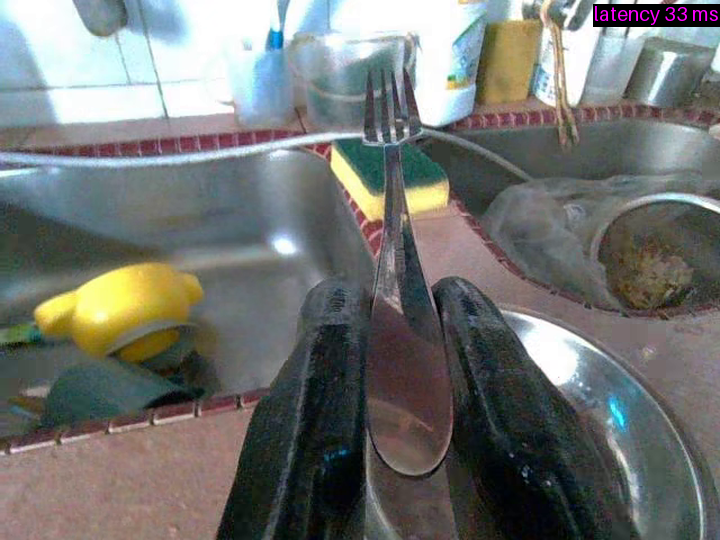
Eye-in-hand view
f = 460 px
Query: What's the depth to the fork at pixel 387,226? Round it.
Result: The fork at pixel 387,226 lies at roughly 11 cm from the camera.
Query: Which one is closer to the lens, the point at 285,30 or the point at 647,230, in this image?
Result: Between the point at 285,30 and the point at 647,230, the one more in the foreground is the point at 285,30.
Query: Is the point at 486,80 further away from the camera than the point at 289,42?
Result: Yes
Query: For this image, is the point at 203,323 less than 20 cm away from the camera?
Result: No
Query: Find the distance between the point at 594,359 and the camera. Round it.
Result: The point at 594,359 sits 21 cm from the camera.
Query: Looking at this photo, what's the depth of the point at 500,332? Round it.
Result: From the viewpoint of this photo, the point at 500,332 is 8 cm away.
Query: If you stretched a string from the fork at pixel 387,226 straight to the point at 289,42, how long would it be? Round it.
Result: A string stretched from the fork at pixel 387,226 to the point at 289,42 would measure 40 cm.
